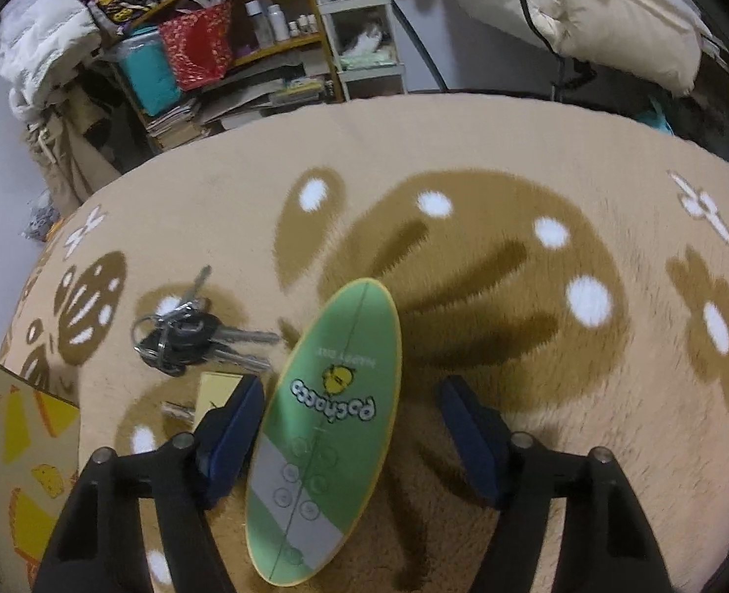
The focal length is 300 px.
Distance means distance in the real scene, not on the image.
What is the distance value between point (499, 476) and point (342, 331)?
8.8cm

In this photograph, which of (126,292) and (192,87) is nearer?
(126,292)

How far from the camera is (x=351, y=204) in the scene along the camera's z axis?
7.24 inches

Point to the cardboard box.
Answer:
[3, 440]

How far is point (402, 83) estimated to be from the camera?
93.7 centimetres

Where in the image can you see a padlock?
(218, 392)

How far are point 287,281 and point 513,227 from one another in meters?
0.130

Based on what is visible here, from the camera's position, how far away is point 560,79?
0.583m

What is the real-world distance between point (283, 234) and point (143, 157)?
3.950ft

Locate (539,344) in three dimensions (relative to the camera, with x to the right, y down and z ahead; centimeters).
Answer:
(8.0, 2.1, 12.0)

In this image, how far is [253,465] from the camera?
11.0 centimetres

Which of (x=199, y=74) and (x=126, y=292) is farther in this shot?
(x=199, y=74)

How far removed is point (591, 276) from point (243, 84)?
1083 millimetres

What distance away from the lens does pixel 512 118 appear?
0.742 feet

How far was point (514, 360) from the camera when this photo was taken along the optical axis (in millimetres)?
120

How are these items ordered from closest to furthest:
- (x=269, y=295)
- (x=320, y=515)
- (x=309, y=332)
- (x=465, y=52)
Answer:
(x=320, y=515) < (x=309, y=332) < (x=269, y=295) < (x=465, y=52)

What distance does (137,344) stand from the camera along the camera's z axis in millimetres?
142

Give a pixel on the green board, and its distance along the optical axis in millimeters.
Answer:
(329, 416), 114 millimeters

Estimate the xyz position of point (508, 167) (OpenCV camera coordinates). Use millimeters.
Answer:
(102, -91, 183)

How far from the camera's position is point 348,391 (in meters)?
0.117
